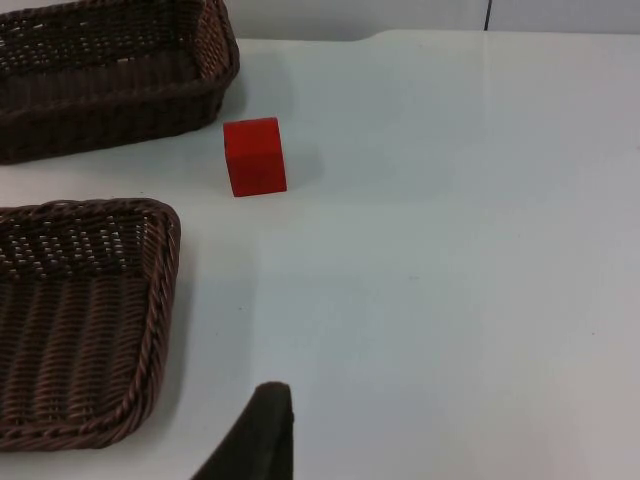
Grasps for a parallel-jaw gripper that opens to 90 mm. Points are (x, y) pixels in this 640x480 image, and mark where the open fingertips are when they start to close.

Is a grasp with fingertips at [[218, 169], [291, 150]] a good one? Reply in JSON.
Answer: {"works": true}

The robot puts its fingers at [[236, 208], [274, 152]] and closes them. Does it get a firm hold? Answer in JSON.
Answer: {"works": false, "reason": "finger_hits_object"}

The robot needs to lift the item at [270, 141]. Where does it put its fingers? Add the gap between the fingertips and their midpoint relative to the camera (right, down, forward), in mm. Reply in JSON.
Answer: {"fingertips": [[217, 167], [294, 158]], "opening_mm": 71, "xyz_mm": [-57, -87, 559]}

